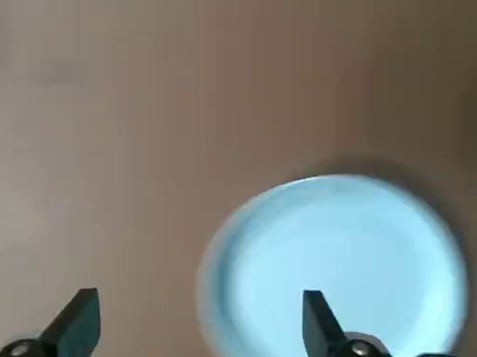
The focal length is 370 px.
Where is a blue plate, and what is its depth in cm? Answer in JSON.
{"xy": [336, 269], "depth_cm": 28.5}
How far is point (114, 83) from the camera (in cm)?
28.5
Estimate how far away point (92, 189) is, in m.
0.298
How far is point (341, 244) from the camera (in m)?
0.282
